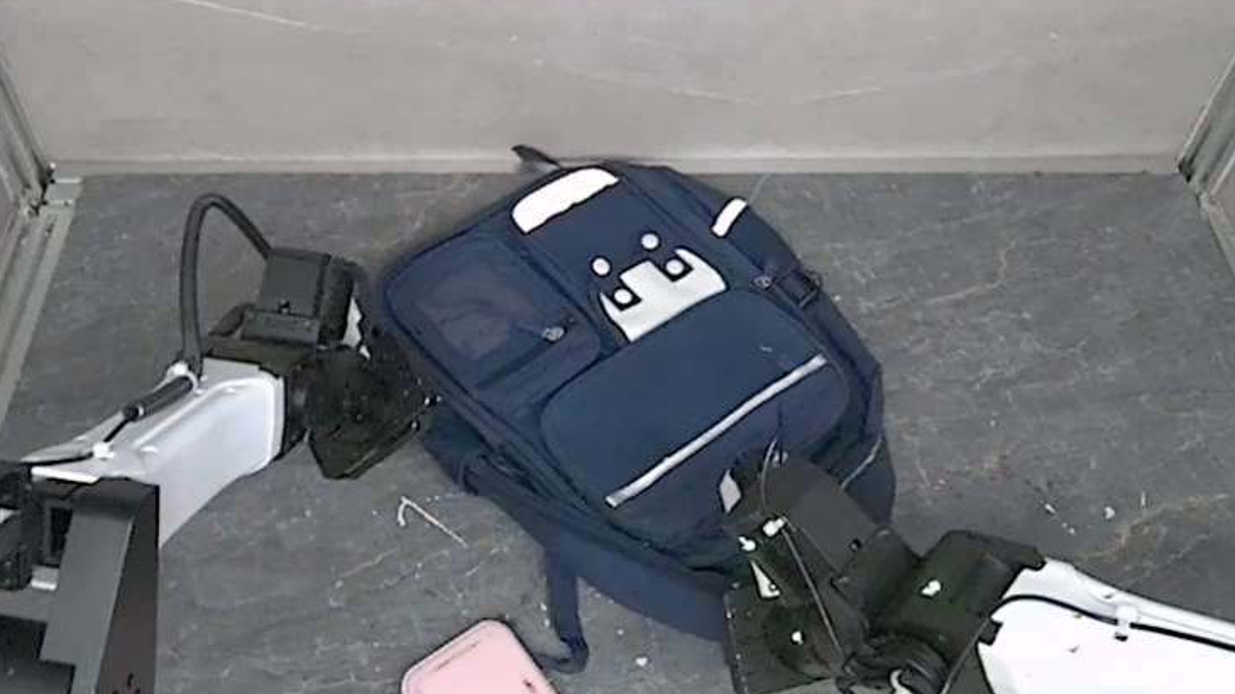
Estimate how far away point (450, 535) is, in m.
0.982
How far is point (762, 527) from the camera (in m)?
0.669
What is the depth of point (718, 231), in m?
1.129
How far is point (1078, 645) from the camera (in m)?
0.550
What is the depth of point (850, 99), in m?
1.209
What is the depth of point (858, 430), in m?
0.955
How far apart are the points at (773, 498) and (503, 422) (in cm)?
33.1
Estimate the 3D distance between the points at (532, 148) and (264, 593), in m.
0.524
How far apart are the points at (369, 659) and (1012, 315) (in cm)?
64.0
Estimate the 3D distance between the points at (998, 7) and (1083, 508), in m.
0.452
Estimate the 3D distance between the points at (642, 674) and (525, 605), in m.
0.102
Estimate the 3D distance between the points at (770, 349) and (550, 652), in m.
0.300
